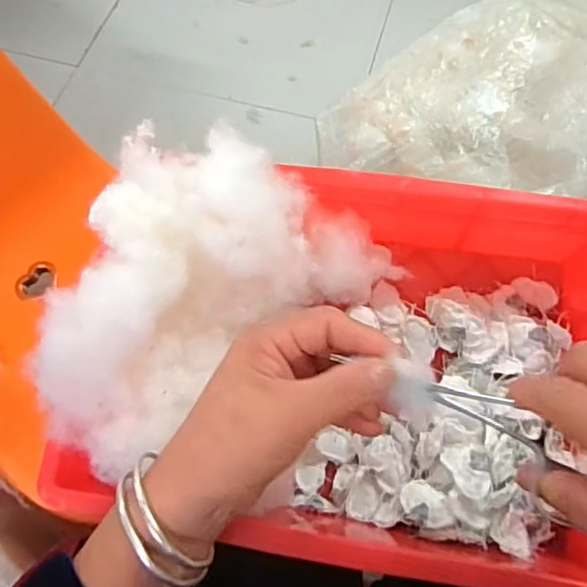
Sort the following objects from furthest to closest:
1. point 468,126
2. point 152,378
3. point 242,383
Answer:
point 468,126
point 152,378
point 242,383

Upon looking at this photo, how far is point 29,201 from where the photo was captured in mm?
655

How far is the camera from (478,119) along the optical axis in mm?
820

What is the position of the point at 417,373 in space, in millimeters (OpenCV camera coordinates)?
(63, 37, 311)

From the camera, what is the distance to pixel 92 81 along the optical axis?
3.765ft

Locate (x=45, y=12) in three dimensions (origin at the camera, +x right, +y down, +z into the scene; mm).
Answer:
(-578, -656, 1292)

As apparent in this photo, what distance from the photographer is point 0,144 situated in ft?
2.00

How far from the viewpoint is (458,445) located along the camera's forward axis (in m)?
0.42

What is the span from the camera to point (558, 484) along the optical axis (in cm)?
29.3

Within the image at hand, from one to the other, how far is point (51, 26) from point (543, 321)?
1.30m

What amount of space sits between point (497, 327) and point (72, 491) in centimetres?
31.3

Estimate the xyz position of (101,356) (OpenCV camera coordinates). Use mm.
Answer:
(-105, 31, 334)

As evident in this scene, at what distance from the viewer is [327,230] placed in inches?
17.38

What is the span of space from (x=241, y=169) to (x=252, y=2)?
105.1 centimetres

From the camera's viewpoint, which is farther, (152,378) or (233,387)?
(152,378)

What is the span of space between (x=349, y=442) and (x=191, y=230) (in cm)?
20.8

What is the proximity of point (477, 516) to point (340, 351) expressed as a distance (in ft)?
0.55

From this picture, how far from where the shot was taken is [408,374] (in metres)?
0.31

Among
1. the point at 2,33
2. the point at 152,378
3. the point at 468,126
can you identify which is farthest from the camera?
the point at 2,33

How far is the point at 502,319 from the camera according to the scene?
1.523 feet

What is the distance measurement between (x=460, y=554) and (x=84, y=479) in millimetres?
239

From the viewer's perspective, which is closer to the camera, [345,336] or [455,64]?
[345,336]

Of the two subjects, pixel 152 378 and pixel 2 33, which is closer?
pixel 152 378
